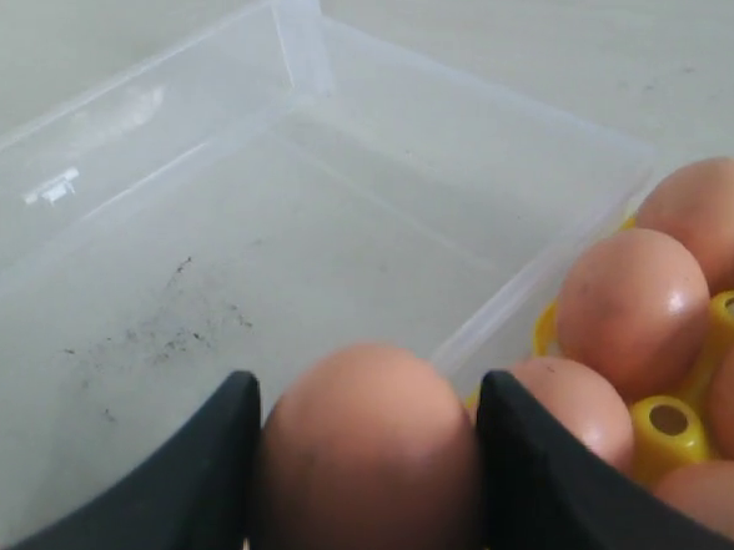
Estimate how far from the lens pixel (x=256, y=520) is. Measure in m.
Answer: 0.100 m
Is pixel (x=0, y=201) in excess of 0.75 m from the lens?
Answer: no
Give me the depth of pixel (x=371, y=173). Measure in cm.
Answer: 34.2 cm
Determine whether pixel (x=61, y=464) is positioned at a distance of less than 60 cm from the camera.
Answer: yes
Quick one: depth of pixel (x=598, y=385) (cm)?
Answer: 15.5 cm
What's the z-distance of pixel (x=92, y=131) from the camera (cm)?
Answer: 33.1 cm
